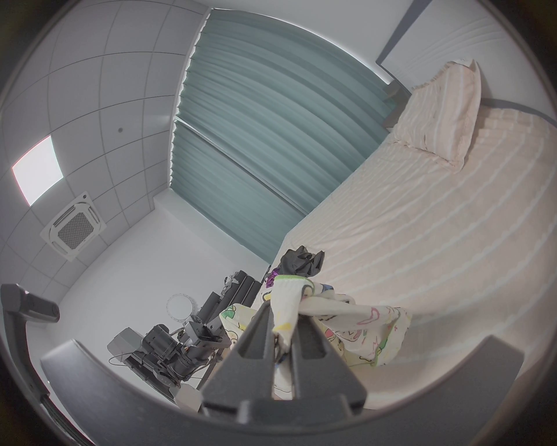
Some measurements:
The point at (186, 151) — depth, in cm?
212.0 cm
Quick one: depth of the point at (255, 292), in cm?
264.2 cm
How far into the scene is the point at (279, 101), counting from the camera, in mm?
1312 mm
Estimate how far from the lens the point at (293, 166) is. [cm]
172.5 cm
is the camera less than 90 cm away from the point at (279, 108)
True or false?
false
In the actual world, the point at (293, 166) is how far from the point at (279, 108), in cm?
67.5 cm
